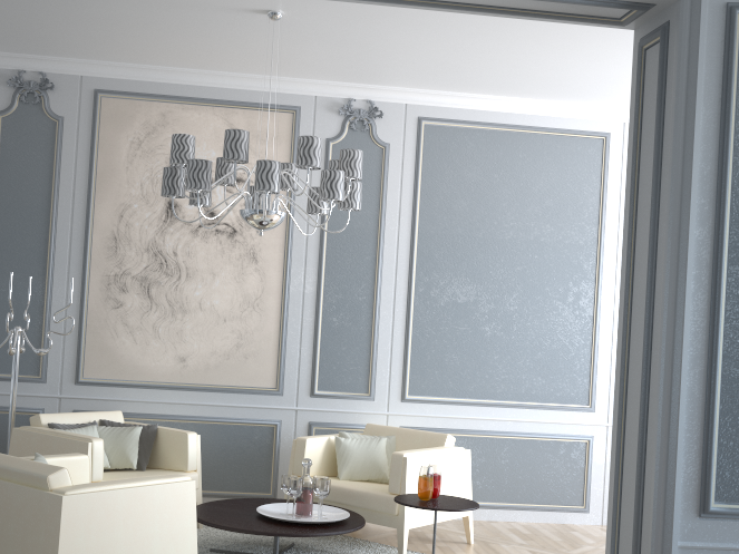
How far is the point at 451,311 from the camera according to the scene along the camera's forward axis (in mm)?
6427

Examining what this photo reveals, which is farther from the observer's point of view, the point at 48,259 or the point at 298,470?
the point at 48,259

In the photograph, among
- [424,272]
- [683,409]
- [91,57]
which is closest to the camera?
[683,409]

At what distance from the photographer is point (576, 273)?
6.57 metres

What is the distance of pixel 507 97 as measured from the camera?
21.2 feet

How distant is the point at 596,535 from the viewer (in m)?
6.18

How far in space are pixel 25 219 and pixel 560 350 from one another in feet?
11.5

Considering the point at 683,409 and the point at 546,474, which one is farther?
the point at 546,474

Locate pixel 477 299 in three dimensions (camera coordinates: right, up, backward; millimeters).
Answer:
(700, -146, -6457)

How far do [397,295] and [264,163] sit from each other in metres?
2.15

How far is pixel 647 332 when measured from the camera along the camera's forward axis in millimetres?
2872

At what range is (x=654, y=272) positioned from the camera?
113 inches

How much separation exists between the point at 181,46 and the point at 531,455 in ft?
11.1

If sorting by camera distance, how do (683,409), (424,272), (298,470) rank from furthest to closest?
(424,272) > (298,470) > (683,409)

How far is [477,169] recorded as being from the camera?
21.3 ft

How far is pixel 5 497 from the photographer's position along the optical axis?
3664 mm

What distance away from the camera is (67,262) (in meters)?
6.06

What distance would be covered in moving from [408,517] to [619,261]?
8.09 ft

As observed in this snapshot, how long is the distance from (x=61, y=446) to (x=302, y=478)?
4.20 feet

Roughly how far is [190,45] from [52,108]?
42.9 inches

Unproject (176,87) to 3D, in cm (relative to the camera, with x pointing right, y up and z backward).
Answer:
(-121, 119, -620)

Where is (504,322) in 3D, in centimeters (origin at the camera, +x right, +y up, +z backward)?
(88, -30, -648)

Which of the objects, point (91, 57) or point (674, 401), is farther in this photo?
point (91, 57)
